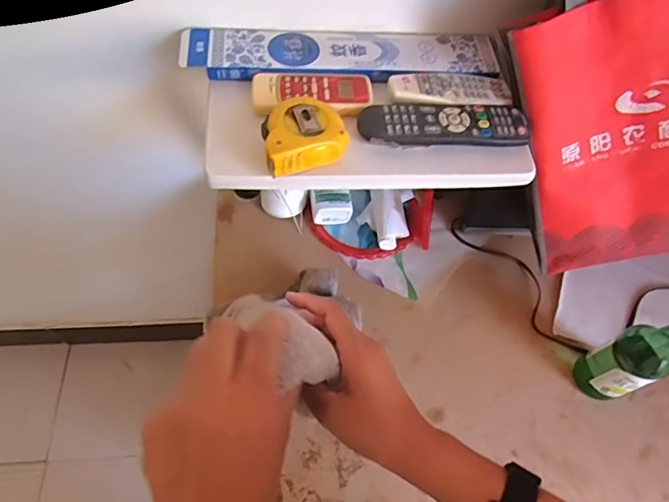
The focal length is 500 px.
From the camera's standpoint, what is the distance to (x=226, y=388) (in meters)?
0.26

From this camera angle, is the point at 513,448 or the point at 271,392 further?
the point at 513,448

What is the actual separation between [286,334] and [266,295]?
36.9 cm

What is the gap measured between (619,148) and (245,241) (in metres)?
0.50

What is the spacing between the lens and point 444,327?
0.69 metres

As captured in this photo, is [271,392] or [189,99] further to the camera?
[189,99]

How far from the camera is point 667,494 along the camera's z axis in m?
0.61

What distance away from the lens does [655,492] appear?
0.61 m

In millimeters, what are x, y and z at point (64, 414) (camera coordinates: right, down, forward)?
(-738, 449, 1359)

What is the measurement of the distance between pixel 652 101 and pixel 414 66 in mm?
257

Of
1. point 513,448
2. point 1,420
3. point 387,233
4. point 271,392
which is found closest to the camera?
point 271,392

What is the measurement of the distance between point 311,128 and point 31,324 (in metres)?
1.21

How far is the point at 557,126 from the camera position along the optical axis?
0.56 metres

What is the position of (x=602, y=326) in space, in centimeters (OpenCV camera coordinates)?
(38.9, 11.0, 72.1)

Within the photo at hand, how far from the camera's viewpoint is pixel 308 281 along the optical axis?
24.86 inches

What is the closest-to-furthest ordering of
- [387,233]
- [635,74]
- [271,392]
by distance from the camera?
[271,392], [635,74], [387,233]

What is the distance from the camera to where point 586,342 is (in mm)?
715

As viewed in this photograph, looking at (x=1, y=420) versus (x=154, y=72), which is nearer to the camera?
(x=154, y=72)

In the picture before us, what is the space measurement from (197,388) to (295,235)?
0.50 m

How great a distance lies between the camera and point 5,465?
4.461 ft

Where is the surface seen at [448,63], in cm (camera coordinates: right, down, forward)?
(13.4, -22.0, 58.3)

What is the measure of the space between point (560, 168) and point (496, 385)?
288 mm

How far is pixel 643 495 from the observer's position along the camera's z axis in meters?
0.61
